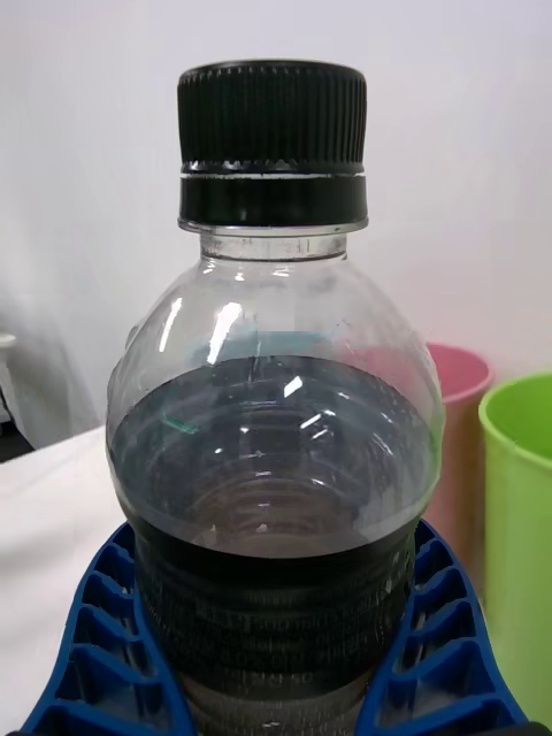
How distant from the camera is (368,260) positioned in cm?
47.4

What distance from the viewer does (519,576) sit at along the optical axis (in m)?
0.26

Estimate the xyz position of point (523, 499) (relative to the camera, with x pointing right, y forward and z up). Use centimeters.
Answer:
(13.2, 23.4, -6.7)

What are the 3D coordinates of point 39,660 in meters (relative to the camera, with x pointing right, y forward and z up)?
(-0.211, 0.407, -0.264)

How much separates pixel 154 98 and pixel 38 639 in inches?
28.60

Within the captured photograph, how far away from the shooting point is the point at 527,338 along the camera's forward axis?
0.38 m

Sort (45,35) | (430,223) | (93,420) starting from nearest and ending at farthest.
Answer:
1. (430,223)
2. (45,35)
3. (93,420)

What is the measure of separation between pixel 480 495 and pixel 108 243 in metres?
0.91

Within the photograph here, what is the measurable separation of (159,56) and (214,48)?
14.2 cm

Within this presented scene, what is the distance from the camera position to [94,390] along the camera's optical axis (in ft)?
4.61

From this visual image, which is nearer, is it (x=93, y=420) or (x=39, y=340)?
(x=93, y=420)

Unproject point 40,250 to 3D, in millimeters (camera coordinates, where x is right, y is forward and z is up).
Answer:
(-724, 1408, 382)

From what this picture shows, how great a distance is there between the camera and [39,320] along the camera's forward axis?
1.69 metres

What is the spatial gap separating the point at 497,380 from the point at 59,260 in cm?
125.1

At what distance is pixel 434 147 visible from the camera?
1.265 ft

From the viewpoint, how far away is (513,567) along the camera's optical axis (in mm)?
258

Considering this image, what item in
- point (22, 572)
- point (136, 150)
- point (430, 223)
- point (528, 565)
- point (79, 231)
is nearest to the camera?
point (528, 565)

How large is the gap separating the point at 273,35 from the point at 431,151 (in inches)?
9.32

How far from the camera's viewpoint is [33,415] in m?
2.36

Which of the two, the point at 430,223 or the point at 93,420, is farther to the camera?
the point at 93,420

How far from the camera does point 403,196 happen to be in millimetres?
422

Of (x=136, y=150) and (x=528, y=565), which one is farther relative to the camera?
(x=136, y=150)

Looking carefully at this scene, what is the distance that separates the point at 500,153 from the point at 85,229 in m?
0.96
